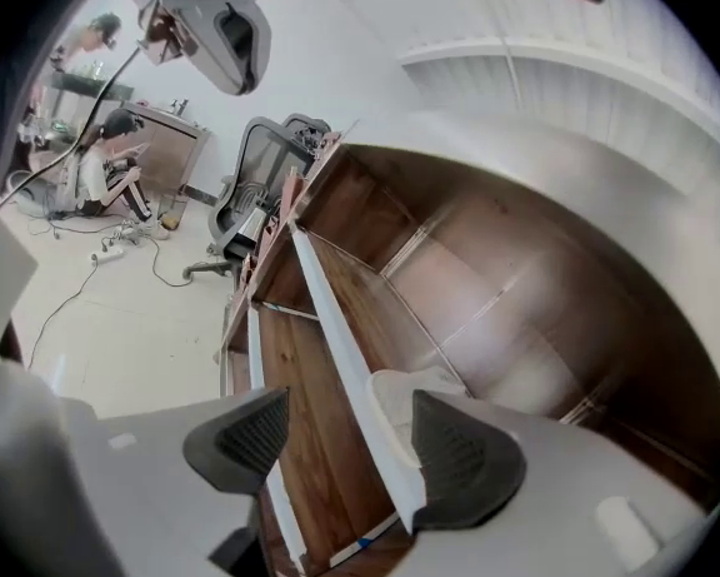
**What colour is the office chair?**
The office chair is dark grey or black.

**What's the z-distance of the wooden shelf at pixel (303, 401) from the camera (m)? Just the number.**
0.419

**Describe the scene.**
A gripper with two black ridged fingers is in front of a brown wooden shelving unit with pale edges, and a whitish object is near one finger. In the background, a person sits on the pale floor near some cables, and another person is at the far upper left. A dark office chair stands beside the shelving.

